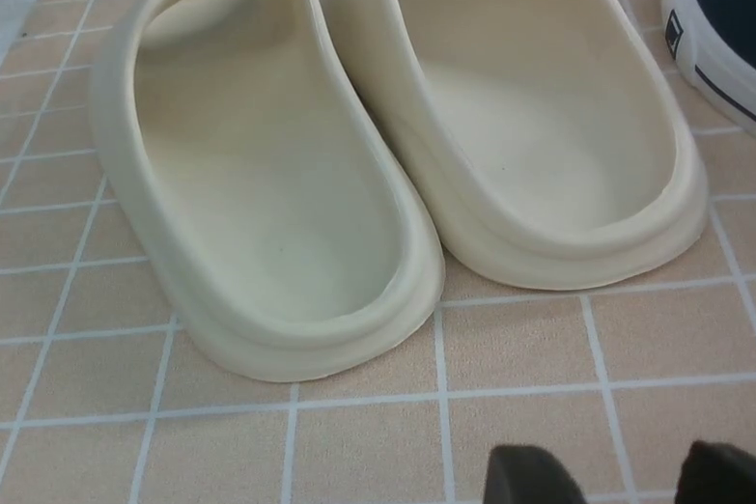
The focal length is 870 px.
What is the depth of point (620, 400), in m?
0.282
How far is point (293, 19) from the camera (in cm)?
38.5
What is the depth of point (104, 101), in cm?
37.2
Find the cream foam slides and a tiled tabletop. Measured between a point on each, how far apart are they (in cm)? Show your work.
Cream foam slides: pixel (279, 189), depth ≈ 37.5 cm
Tiled tabletop: pixel (231, 441), depth ≈ 30.4 cm
Gap across the image ≈ 9.8 cm
Depth gap = 37.5 − 30.4 = 7.1 cm
Total distance = √(gap across the image² + depth gap²) = √(9.8² + 7.1²) = 12.1 cm
